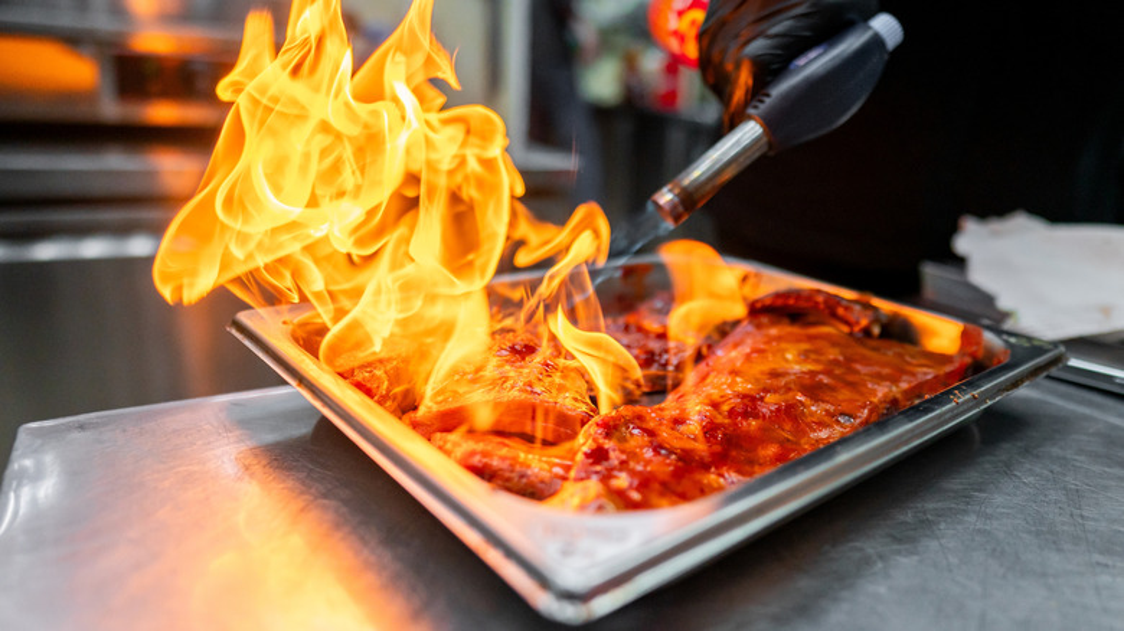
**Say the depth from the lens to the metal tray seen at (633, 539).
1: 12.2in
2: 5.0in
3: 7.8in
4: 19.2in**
1

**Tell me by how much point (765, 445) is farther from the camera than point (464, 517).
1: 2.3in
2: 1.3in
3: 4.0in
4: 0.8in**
3

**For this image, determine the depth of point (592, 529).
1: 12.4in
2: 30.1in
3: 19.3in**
1

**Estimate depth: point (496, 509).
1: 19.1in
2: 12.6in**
2

